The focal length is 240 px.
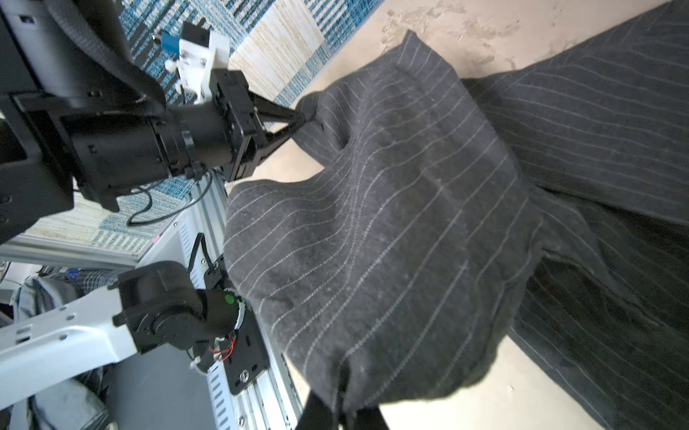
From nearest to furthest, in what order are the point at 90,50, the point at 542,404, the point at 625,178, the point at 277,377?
the point at 90,50 → the point at 625,178 → the point at 542,404 → the point at 277,377

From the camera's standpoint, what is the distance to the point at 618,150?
0.173 meters

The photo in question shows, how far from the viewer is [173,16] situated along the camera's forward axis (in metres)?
0.372

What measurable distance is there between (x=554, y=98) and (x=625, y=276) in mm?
146

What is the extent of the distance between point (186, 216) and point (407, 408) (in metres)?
0.536

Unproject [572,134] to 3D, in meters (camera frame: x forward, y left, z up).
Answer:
(0.194, -0.186, 0.059)

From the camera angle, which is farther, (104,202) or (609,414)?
(104,202)

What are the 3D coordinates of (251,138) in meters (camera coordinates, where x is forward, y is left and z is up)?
(0.218, 0.081, 0.062)

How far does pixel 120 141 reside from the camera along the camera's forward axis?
173mm

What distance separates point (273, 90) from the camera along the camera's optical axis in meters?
0.517

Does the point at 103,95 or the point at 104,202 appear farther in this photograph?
the point at 104,202

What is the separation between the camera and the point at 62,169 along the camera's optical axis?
16.4 cm

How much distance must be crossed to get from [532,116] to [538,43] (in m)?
0.135

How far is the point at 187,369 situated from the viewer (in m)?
0.393

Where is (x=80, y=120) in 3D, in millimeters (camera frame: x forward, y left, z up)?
(162, 174, 57)

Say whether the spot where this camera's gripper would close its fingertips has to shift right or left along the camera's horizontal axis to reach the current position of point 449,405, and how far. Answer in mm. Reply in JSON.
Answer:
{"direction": "right", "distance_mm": 101}

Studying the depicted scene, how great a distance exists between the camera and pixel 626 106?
177 millimetres

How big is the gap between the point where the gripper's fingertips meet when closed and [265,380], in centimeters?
29.5

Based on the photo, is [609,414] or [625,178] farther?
[625,178]

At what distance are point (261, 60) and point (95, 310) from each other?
0.443 metres

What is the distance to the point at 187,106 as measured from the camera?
0.697ft

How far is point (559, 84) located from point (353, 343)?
27.8 centimetres

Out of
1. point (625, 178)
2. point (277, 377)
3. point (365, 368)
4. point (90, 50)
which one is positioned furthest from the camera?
point (277, 377)

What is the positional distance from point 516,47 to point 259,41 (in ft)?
1.344

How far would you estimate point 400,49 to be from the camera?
0.825ft

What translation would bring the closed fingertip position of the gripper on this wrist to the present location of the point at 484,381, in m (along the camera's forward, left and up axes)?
(0.119, -0.128, -0.090)

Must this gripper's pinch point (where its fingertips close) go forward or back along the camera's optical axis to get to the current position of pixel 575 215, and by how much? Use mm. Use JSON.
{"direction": "forward", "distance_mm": 63}
